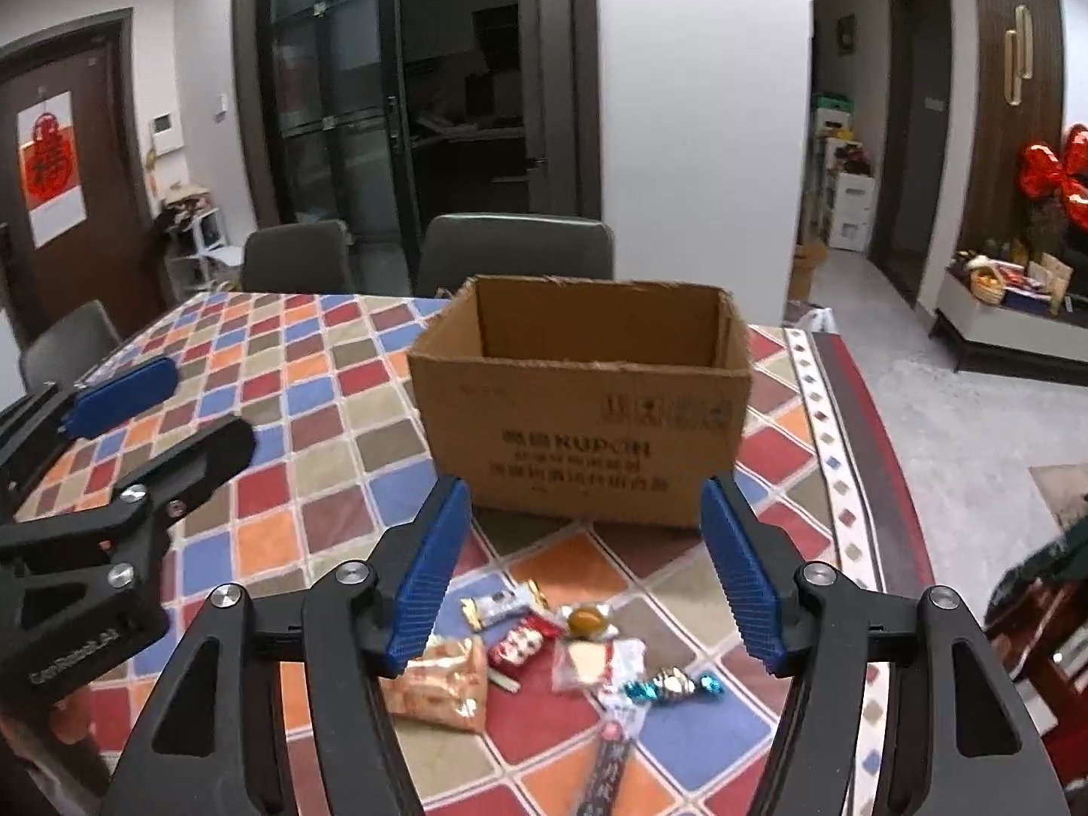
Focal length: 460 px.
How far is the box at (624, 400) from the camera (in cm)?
30.4
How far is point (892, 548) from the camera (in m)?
0.299
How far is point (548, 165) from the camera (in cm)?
153.0
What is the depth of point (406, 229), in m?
1.612
